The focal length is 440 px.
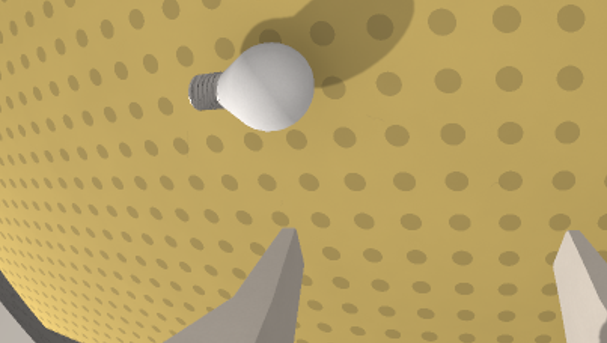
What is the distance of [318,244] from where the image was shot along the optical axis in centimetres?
25.4

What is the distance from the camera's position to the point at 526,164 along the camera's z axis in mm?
177

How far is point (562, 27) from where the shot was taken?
139 millimetres

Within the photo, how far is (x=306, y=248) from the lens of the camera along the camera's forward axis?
10.26 inches

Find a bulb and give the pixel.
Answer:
(259, 88)

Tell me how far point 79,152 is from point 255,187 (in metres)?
0.152

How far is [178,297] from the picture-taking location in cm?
35.7

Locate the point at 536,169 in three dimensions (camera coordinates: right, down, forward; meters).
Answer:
(0.104, -0.001, 0.176)

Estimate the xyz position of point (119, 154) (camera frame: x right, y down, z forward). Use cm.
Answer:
(-12.5, -1.2, 27.9)

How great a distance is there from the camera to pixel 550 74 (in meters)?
0.151

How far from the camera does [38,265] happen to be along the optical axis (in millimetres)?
466

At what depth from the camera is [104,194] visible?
313 millimetres

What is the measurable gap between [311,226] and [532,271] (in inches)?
5.01
